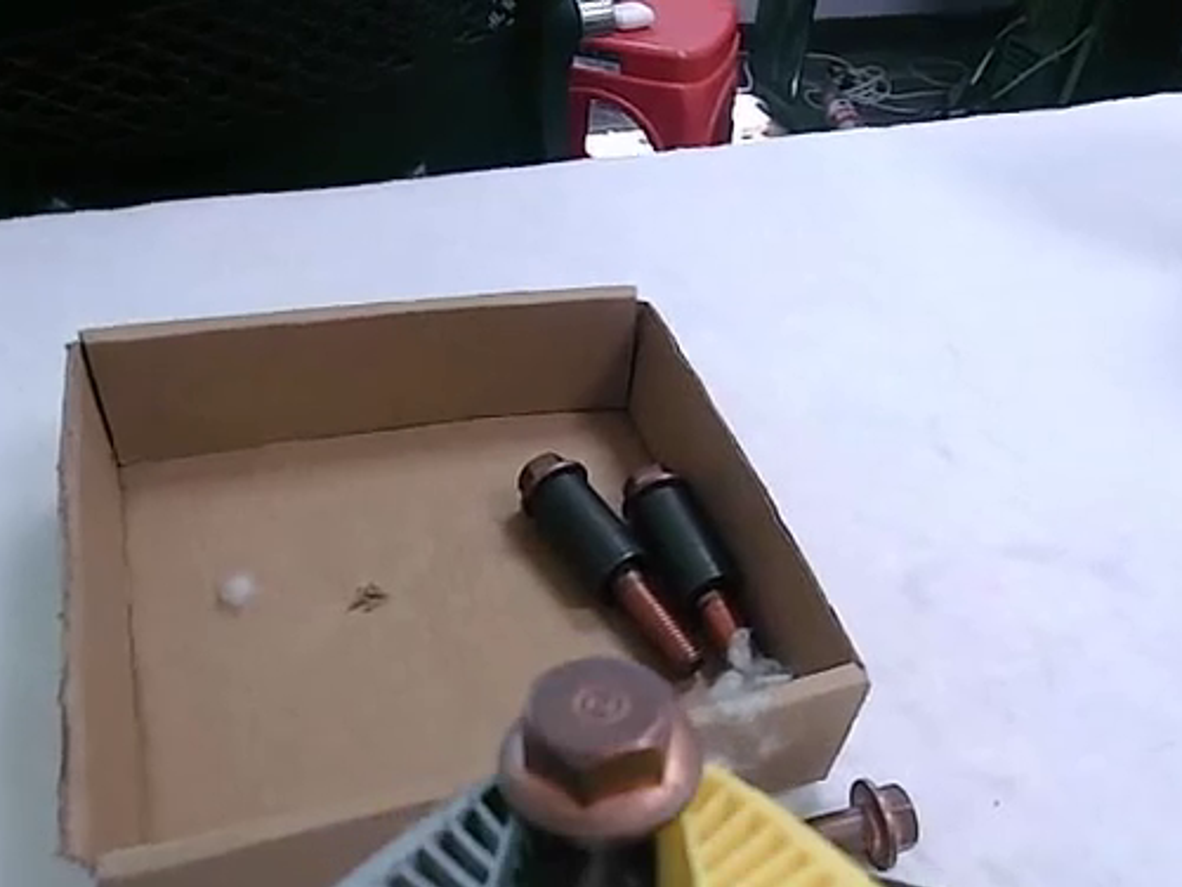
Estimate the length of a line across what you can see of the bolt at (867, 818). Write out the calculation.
True size: about 1.8 cm
Endpoints: (850, 799), (897, 852)
Apparent size = sqrt((897 - 850)^2 + (852 - 799)^2) = 71 px
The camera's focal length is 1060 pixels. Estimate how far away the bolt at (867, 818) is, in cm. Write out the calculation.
Depth = focal length * true size / apparent size = 1060 * 1.8 / 71 = 26.9 cm
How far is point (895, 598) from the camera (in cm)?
33.3
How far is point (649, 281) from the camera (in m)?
0.434
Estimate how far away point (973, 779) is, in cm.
29.1
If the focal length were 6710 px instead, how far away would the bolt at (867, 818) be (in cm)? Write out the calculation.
Depth = focal length * true size / apparent size = 6710 * 1.8 / 71 = 170.1 cm
